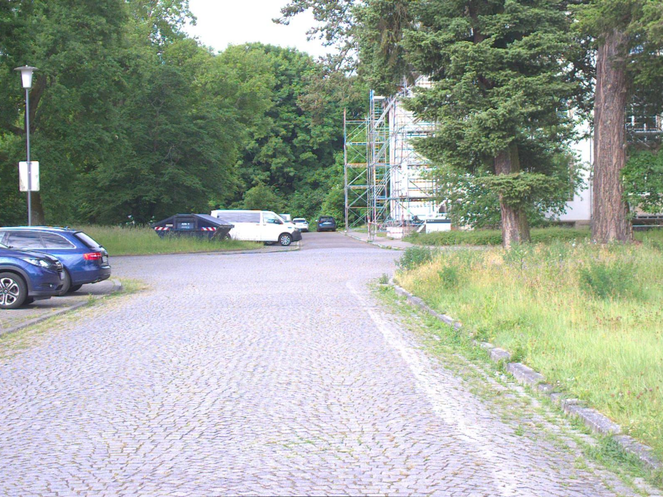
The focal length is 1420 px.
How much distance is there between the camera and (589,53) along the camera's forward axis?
3919 centimetres

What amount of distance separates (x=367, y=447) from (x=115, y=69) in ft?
234

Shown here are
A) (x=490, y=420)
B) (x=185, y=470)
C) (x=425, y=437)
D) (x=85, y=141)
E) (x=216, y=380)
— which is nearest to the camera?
(x=185, y=470)

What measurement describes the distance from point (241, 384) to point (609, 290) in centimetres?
956

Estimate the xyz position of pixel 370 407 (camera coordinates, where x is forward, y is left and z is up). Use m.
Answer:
(10.99, -0.30, -1.22)

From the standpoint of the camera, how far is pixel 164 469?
27.3ft

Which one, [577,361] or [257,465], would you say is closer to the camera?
[257,465]

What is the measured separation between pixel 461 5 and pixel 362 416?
91.7ft

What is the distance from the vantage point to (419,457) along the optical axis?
343 inches

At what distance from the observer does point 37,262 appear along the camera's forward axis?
24970 millimetres

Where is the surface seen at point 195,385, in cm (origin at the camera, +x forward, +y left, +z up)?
(1220, 117, -117)

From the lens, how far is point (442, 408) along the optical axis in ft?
36.4

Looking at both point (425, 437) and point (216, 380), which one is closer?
point (425, 437)

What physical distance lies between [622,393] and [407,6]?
2781 cm

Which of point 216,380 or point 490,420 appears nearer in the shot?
point 490,420

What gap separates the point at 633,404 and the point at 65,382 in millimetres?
5255

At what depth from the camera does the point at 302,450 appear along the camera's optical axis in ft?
29.8

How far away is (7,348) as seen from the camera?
17113 millimetres

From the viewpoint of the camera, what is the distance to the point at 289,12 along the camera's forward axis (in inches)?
1628

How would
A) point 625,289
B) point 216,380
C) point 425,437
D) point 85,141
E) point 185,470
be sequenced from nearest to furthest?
point 185,470
point 425,437
point 216,380
point 625,289
point 85,141

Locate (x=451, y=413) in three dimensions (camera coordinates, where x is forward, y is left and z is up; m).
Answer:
(10.76, -0.91, -1.24)

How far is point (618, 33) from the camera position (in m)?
33.9

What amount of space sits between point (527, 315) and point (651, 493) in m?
9.43
